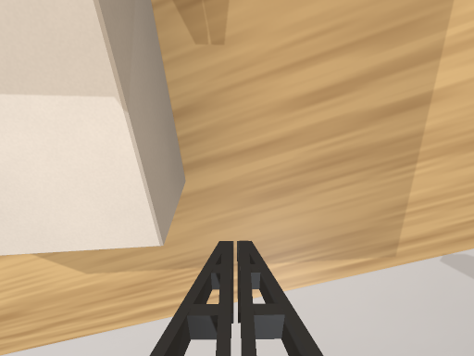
Which is nearer the fingertip pads, the point at 457,119 or the point at 233,219? The point at 233,219
Sideways distance, fingertips to the point at 329,122 in millimeters? 39 mm right
80 mm forward along the gripper axis — would that still leave it short of the point at 329,122? (Y/N) N
